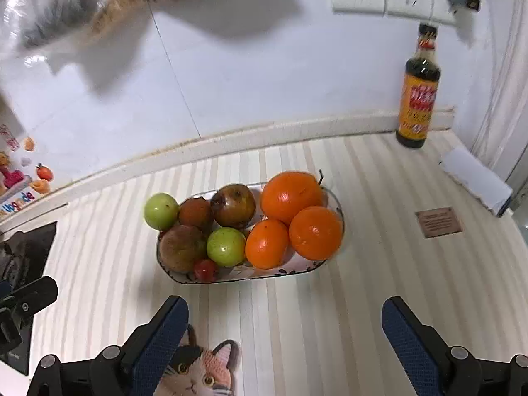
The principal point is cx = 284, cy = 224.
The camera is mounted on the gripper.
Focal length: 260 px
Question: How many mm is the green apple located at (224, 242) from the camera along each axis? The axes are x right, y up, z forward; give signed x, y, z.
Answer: [-72, -18, 307]

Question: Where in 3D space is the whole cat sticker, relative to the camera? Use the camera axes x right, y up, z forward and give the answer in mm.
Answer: [-112, -198, 265]

